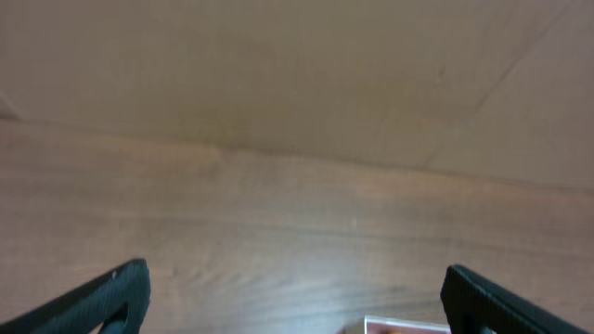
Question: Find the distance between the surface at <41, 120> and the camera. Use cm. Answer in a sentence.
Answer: Seen from the camera, the surface at <41, 120> lies at a depth of 57.0cm.

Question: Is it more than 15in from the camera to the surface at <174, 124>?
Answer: Yep.

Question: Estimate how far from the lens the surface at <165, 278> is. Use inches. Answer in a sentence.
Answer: From where the picture was taken, the surface at <165, 278> is about 18.0in away.

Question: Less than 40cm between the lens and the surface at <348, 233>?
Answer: Nope.

